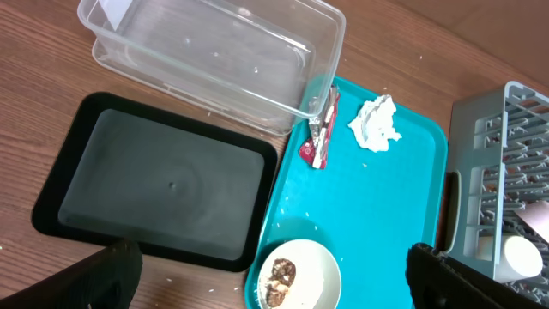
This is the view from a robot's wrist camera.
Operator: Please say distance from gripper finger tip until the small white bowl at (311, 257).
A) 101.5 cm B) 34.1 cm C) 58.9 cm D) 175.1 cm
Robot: B)
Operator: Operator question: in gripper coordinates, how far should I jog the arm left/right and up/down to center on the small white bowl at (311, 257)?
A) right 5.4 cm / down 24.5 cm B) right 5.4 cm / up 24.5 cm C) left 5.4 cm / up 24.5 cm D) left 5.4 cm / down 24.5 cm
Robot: A)
